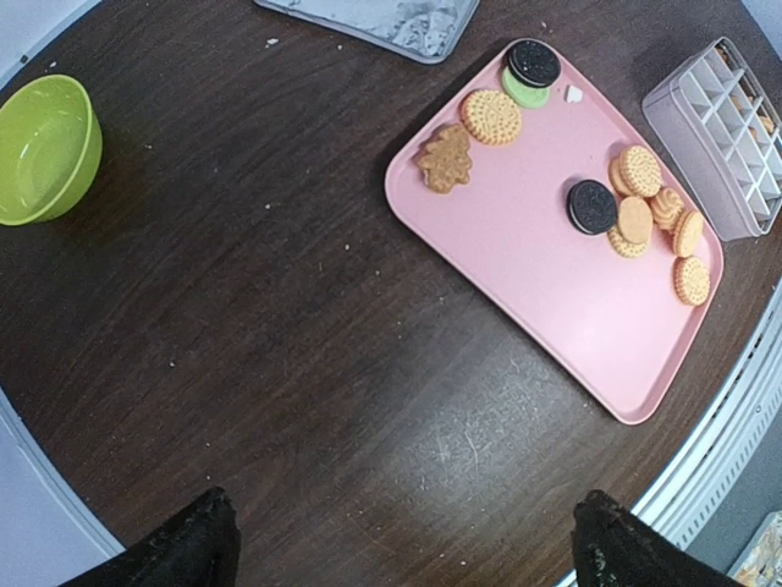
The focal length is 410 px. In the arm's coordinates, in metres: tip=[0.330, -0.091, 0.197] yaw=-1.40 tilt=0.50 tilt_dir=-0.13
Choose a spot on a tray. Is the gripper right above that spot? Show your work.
Tray: at (606, 312)
Spot straight below the gripper: (361, 395)
Error right in the image ≈ 0.202 m
Error up in the image ≈ 0.060 m
Image right, in the arm's axes = (cos(yaw), sin(yaw)) = (cos(-1.40), sin(-1.40)) = (0.170, -0.985)
Image up, in the arm's axes = (-sin(yaw), cos(yaw)) = (0.985, 0.170)
Move = error right × image right + error up × image up = 0.202 × (0.170, -0.985) + 0.060 × (0.985, 0.170) = (0.093, -0.189) m
Target = tip + move = (0.330, -0.091) + (0.093, -0.189) = (0.423, -0.280) m
Length of the move = √(0.093² + (-0.189)²) = 0.211 m
Lined up (within 0.02 m)? 0.211 ≥ 0.02, so no
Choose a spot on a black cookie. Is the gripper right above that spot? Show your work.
Black cookie: at (533, 64)
Spot straight below the gripper: (361, 395)
Error right in the image ≈ 0.133 m
Error up in the image ≈ 0.262 m
Image right, in the arm's axes = (cos(yaw), sin(yaw)) = (cos(-1.40), sin(-1.40)) = (0.170, -0.985)
Image up, in the arm's axes = (-sin(yaw), cos(yaw)) = (0.985, 0.170)
Move = error right × image right + error up × image up = 0.133 × (0.170, -0.985) + 0.262 × (0.985, 0.170) = (0.281, -0.086) m
Target = tip + move = (0.330, -0.091) + (0.281, -0.086) = (0.611, -0.177) m
Length of the move = √(0.281² + (-0.086)²) = 0.294 m
Lined up (within 0.02 m)? 0.294 ≥ 0.02, so no
